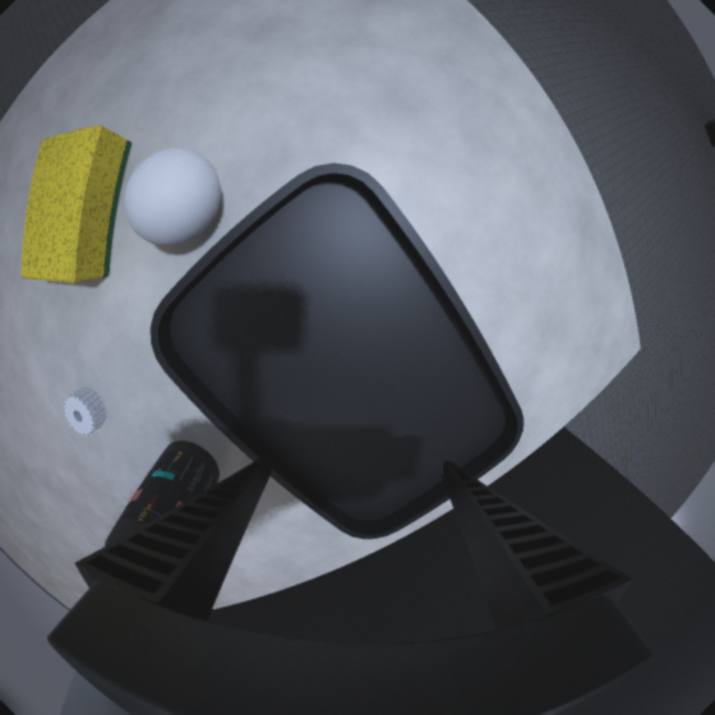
1. How would you describe where the sponge is, relative to the fingers, on all three gripper axes, in millimeters? Format: JSON Positive means right and up and forward.
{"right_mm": -169, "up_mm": 161, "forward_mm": -36}
2. How would you describe where the ball is, relative to the fingers, on all three gripper axes, in millimeters? Format: JSON Positive means right and up and forward.
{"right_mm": -86, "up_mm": 146, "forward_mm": -35}
3. How would you describe where the tray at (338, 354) is, relative to the fingers, on all three gripper axes, in millimeters? Format: JSON Positive means right and up and forward.
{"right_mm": -12, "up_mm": 61, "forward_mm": 39}
4. How would you describe where the gear is, relative to the fingers, on all three gripper axes, in millimeters? Format: JSON Positive means right and up and forward.
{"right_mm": -209, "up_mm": 24, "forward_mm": 5}
5. How would you describe where the point at (424, 247) is, relative to the fingers, on all three gripper axes, in millimeters? Format: JSON Count right and up and forward as positive.
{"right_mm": 39, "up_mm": 127, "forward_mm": 16}
6. How would you describe where the point at (510, 322) is, relative to the fingers, on all three gripper axes, in millimeters? Format: JSON Positive means right and up and forward.
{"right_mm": 113, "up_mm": 84, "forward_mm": 54}
7. To have my jaws aim straight at the point at (427, 225), which way in my camera view: up or down? Format: JSON
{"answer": "up"}
8. Work out how far left or right the point at (427, 225) is from the claw. (Unit: millimeters) Format: JSON Use signs: + is right.
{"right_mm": 45}
